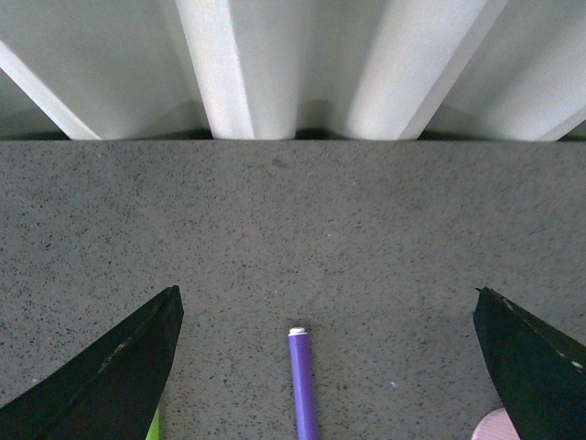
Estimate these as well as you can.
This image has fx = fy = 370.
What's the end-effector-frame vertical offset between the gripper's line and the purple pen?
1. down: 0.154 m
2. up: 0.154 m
1
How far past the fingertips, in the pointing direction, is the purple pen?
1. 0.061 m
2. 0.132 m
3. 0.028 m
2
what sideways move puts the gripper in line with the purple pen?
left: 0.005 m
